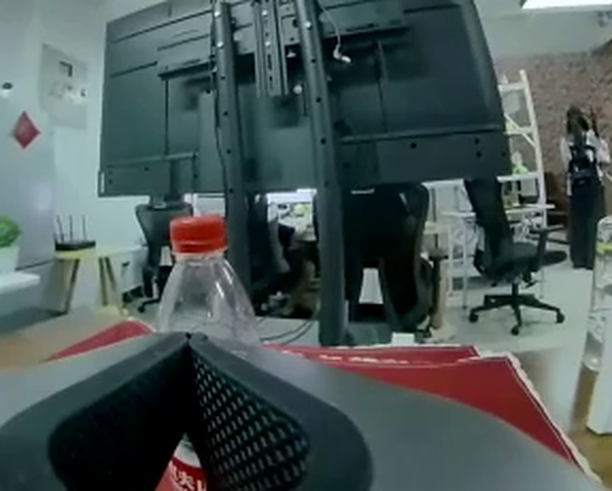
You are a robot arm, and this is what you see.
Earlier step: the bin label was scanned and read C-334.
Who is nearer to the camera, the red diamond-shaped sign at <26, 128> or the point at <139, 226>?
the red diamond-shaped sign at <26, 128>
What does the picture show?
It shows a gripper close to a red-capped bottle in an office-like room with a large screen seen from behind.
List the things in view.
Gripper, bottle, large screen, office chairs, shelves, plant, router, person
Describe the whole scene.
A dark gripper reaches toward a clear plastic bottle with a red cap, with flat red items lying around it. Behind it, the back of a large black screen on a stand fills much of the view. Office chairs, desks and white shelving stand further back in the room, and a person is on the right.
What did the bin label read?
The bin label read C-334.
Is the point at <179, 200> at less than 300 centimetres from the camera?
yes
